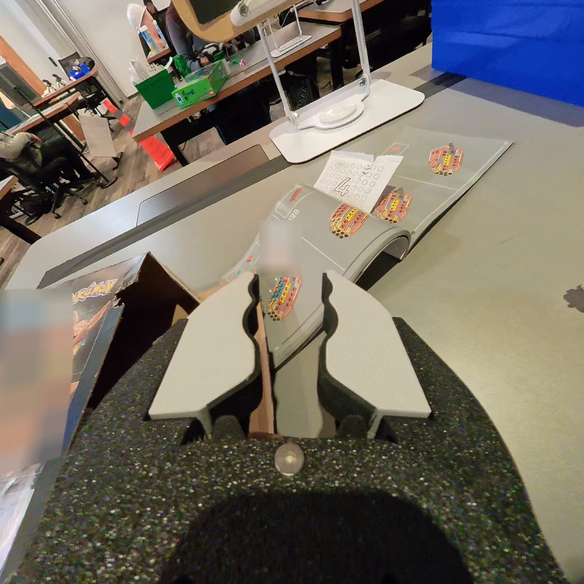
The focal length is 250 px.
Input: Guess how far the spot at column 266, row 28 is from the lens.
A: 0.8ft
B: 1.6ft
C: 6.5ft
D: 3.2ft
Output: C
Input: Guess how far the spot at column 536, row 346 is from the lens.
Output: 0.5ft.
Input: Guess how far the spot at column 63, row 172 is from the lens.
A: 10.1ft
B: 21.8ft
Output: A
Input: Guess how far the spot at column 351, row 43 is from the lens.
A: 0.5ft
B: 2.5ft
C: 1.2ft
D: 5.3ft
Output: D
Input: Guess how far the spot at column 425, row 183 is from the lens.
A: 0.9ft
B: 0.4ft
Output: A
